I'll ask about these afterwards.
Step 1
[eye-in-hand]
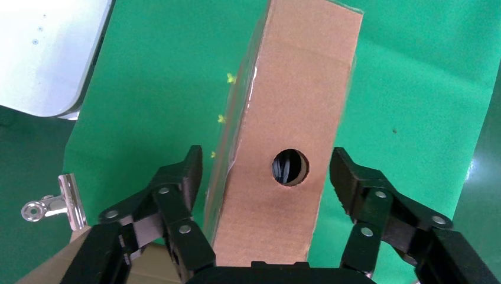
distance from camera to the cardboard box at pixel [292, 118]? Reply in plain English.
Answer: Close to 0.132 metres.
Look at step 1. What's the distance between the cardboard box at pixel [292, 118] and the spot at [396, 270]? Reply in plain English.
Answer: About 0.376 metres, straight-line.
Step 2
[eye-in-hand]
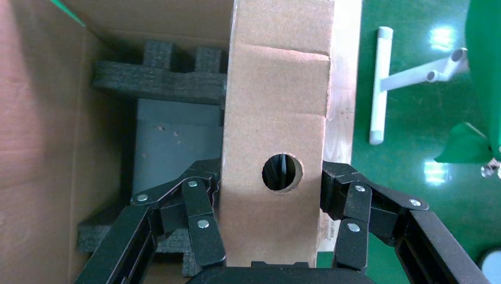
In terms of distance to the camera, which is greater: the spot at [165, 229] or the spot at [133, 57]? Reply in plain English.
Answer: the spot at [133, 57]
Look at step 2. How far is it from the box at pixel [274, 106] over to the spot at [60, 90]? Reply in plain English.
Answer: Straight line: 0.326 metres.
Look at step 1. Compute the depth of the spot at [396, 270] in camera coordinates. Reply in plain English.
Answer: Estimated at 0.383 metres.
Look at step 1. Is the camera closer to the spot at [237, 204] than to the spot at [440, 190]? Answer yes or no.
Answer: Yes
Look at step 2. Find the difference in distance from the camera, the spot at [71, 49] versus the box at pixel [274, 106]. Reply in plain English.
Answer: by 0.208 metres
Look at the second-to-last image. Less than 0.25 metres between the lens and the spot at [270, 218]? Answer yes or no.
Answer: Yes
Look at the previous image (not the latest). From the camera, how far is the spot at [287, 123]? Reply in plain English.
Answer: About 0.132 metres.
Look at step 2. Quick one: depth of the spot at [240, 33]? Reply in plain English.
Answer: Roughly 0.124 metres.
